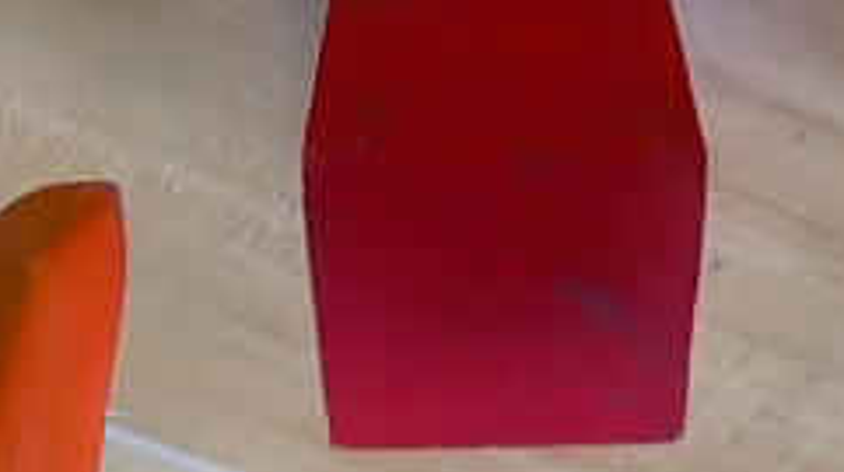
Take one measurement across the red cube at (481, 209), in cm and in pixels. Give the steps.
Actual size ≈ 3.8 cm
Endpoints: (306, 209), (702, 209)
Apparent size = 702 − 306 = 396 px
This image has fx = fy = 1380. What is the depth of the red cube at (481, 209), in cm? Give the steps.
Depth = focal length × actual size / apparent size = 1380 × 3.8 / 396 = 13.2 cm
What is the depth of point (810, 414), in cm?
20.7
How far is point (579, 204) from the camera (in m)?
0.133
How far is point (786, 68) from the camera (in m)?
0.174
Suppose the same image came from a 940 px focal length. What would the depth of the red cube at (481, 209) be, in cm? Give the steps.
Depth = focal length × actual size / apparent size = 940 × 3.8 / 396 = 9.0 cm
